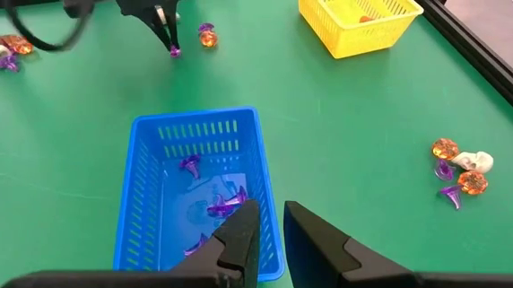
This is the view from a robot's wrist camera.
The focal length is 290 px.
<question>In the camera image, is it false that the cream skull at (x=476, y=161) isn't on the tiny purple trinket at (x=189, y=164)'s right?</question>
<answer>yes</answer>
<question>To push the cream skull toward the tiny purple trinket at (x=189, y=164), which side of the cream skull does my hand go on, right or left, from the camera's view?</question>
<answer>right</answer>
